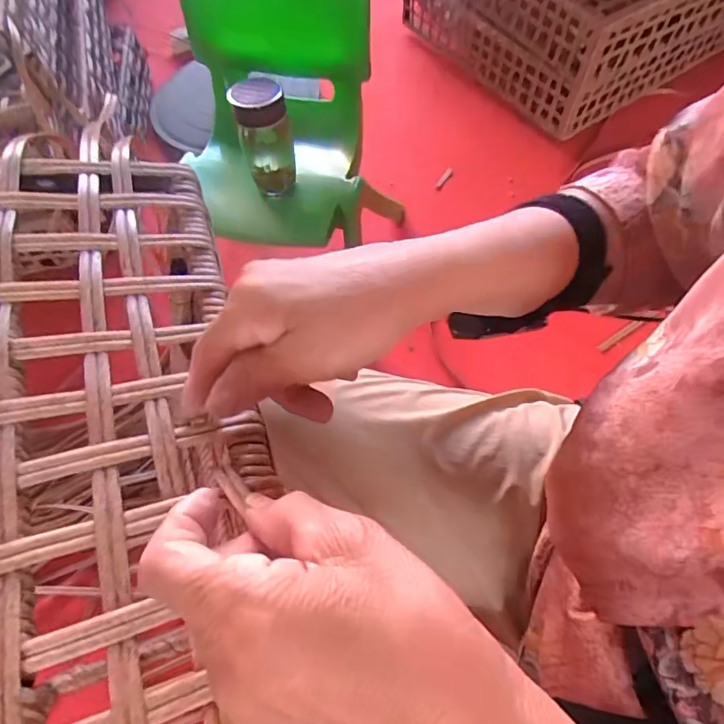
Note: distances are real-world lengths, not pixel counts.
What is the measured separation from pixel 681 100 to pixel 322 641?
1906mm

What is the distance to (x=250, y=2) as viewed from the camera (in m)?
0.740

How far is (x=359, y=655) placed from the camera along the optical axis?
0.527 ft

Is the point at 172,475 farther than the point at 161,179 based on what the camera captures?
No

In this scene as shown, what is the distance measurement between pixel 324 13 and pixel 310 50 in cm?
6.6

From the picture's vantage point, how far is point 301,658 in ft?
0.518

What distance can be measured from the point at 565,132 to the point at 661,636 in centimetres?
142.7

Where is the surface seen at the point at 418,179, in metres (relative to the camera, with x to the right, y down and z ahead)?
(0.179, -0.581, 1.612)

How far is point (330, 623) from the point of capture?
160mm

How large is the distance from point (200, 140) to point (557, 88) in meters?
0.932

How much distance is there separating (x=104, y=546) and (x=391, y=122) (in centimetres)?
165.5

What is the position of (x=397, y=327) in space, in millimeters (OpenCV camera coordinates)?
(17, -16, 240)

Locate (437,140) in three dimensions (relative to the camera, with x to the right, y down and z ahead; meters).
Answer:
(0.235, -0.689, 1.583)

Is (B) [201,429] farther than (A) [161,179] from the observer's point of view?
No

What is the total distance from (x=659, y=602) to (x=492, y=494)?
0.563 feet

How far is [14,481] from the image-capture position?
0.764 ft

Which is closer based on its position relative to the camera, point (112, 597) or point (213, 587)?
point (213, 587)

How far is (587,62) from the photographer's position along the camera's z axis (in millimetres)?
1220

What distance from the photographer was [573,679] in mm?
298

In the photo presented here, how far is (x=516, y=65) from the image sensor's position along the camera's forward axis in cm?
145.0

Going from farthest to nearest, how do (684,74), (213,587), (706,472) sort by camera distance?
(684,74)
(706,472)
(213,587)

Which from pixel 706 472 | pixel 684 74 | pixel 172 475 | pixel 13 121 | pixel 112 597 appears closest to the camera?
pixel 706 472

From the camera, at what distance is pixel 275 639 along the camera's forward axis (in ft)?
0.513
